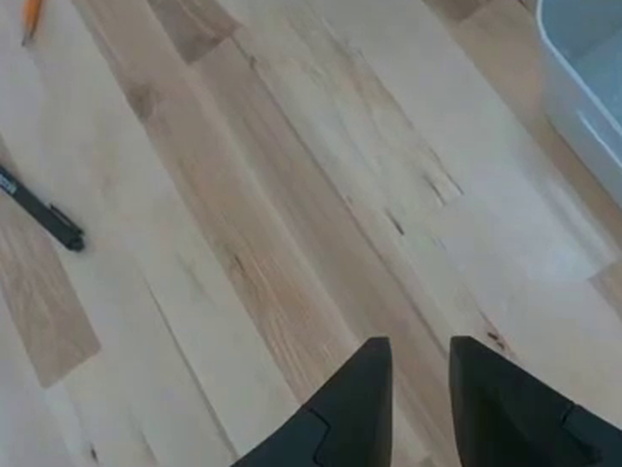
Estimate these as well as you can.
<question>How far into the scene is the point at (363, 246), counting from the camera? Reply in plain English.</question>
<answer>The point at (363, 246) lies at roughly 29.2 cm from the camera.</answer>
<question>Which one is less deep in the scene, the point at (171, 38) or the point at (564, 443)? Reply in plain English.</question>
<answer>Comparing how far the point at (171, 38) and the point at (564, 443) are from the camera, the nearer is the point at (564, 443).</answer>
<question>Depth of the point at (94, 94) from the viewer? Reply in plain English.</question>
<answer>Seen from the camera, the point at (94, 94) lies at a depth of 37.0 cm.</answer>
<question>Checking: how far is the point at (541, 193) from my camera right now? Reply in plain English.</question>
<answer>Along the camera's viewing axis, the point at (541, 193) is 26.6 cm out.</answer>
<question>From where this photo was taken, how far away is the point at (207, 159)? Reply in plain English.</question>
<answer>The range from the camera to the point at (207, 159) is 33.4 cm.</answer>
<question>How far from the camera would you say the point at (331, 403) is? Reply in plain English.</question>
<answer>Looking through the camera, the point at (331, 403) is about 7.6 cm away.</answer>
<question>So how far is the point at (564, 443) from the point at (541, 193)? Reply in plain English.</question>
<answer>The vector from the point at (564, 443) to the point at (541, 193) has a length of 22.7 cm.</answer>
